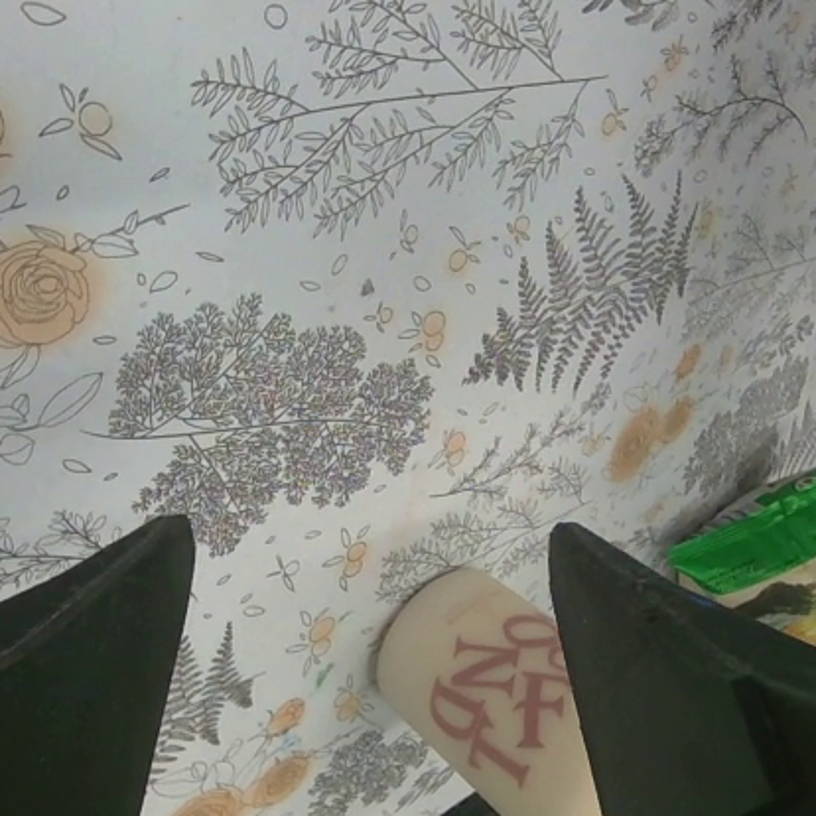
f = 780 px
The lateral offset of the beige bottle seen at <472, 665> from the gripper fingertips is 4.1 cm to the right.
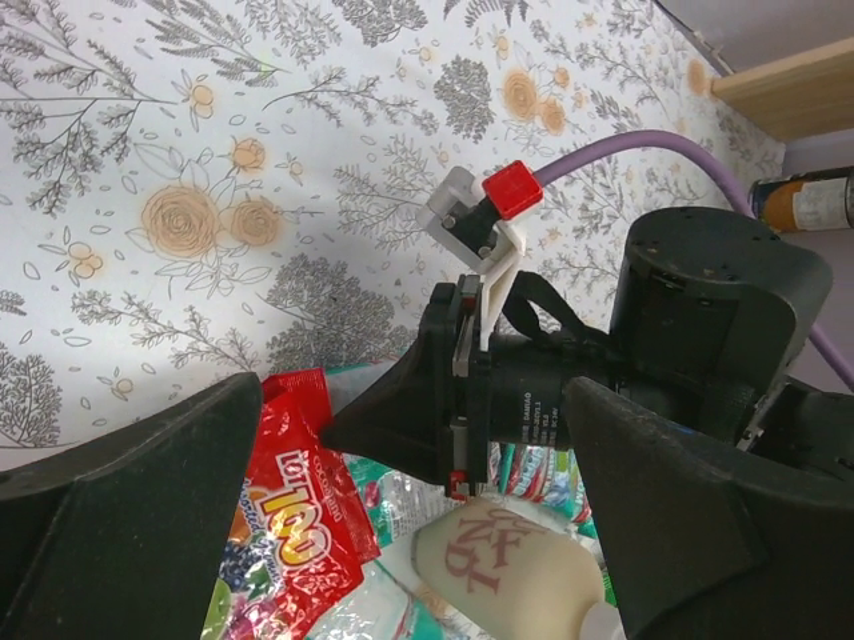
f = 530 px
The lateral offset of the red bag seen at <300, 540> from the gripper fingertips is 6.2 cm to the left.
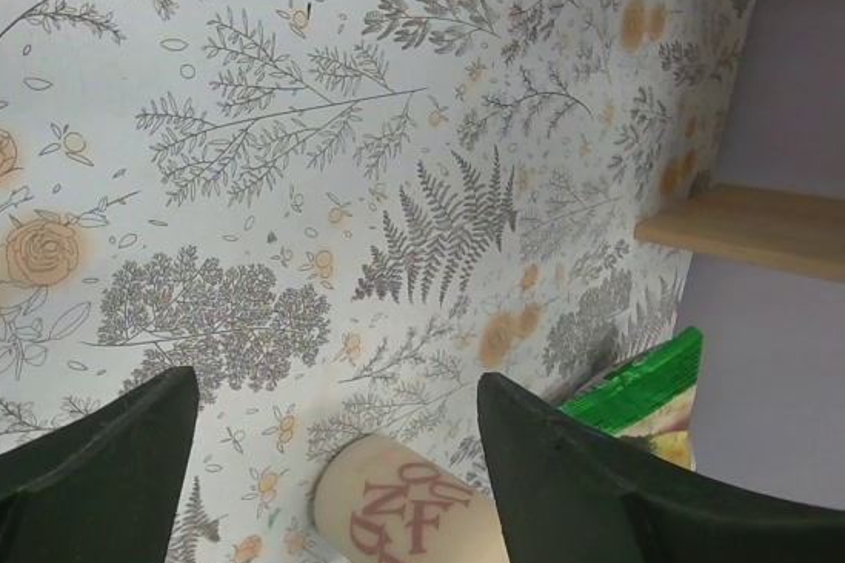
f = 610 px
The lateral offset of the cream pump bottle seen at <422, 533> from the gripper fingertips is 4.4 cm to the right.
